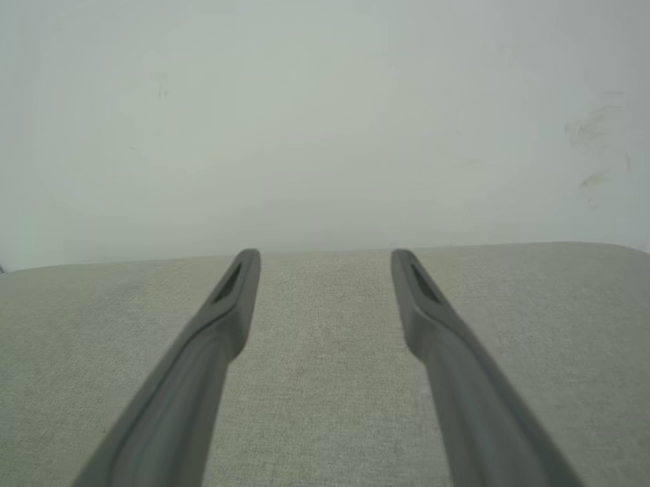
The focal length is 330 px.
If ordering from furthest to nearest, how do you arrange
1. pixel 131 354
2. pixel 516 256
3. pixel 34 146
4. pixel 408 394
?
pixel 34 146 → pixel 516 256 → pixel 131 354 → pixel 408 394

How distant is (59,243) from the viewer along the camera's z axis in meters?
0.794

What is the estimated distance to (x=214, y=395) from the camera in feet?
0.238

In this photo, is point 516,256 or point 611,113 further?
point 611,113

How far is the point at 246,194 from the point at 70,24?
437 mm

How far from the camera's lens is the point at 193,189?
2.227 ft

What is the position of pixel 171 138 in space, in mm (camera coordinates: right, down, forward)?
(-301, -207, 637)

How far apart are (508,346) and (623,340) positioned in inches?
3.89

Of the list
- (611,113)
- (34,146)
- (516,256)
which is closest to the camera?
(516,256)

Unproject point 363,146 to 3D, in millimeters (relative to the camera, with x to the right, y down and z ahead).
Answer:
(69, -177, 599)

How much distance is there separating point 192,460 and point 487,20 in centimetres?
63.8

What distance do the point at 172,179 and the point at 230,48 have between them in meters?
0.282

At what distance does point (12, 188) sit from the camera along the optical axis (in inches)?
29.12

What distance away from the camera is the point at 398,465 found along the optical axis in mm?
207

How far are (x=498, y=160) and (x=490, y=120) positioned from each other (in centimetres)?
7.2

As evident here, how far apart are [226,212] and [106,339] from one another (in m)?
0.386

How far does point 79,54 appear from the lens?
1.925 ft

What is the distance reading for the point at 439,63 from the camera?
1.728 ft

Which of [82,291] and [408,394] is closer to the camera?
[408,394]

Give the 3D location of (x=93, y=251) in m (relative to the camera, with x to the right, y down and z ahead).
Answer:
(-0.567, 0.019, 0.791)

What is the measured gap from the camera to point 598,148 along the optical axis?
549 mm

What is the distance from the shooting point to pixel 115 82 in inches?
23.70
